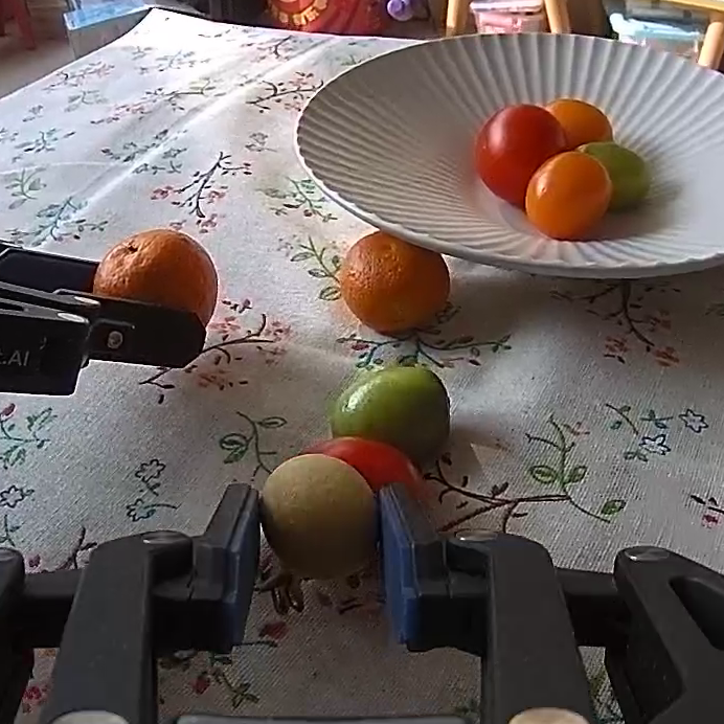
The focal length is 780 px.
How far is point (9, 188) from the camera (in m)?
0.40
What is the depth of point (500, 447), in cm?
21.1
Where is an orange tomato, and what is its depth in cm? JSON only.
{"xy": [570, 194], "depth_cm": 26.7}
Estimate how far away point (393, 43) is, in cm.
48.8
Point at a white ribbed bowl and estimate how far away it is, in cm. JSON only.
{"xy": [389, 132], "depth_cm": 32.5}
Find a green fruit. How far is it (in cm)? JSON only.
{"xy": [402, 406], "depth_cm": 20.8}
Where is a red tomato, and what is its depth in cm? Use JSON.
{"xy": [518, 137], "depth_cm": 29.0}
